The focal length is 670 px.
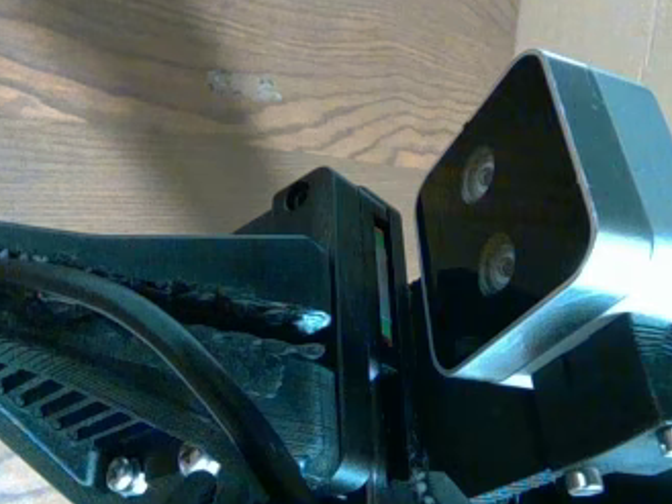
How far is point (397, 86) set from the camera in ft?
2.27

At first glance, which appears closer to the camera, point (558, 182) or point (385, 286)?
point (558, 182)

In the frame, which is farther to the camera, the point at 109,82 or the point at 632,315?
the point at 109,82

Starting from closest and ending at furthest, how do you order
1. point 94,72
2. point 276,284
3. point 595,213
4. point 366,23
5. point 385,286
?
point 595,213 → point 276,284 → point 385,286 → point 94,72 → point 366,23

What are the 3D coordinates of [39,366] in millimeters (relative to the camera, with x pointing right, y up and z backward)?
(-46, -18, -102)

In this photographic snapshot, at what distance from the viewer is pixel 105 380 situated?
0.10 metres

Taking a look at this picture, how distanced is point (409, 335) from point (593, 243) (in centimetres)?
6.0

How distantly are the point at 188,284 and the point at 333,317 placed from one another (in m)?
0.03

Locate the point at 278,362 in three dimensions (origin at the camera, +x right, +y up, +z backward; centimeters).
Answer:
(-1.1, -2.0, -12.1)

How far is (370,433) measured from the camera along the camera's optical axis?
12.7 cm

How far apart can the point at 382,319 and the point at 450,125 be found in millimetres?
680

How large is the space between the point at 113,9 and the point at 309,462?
38.6 centimetres

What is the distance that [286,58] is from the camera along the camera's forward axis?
555 millimetres

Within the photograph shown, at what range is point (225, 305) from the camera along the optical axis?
121 millimetres

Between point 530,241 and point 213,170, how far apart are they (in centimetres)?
43.1

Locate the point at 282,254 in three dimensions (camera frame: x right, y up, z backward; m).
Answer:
(-0.011, -0.001, -0.133)

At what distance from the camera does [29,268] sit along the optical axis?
0.10 metres

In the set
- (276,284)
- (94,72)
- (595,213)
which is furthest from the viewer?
(94,72)

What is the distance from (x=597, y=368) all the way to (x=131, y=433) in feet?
0.27

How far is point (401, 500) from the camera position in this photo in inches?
4.99

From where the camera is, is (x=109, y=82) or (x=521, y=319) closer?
(x=521, y=319)

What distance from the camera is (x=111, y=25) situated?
16.58 inches

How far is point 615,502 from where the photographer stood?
0.15m
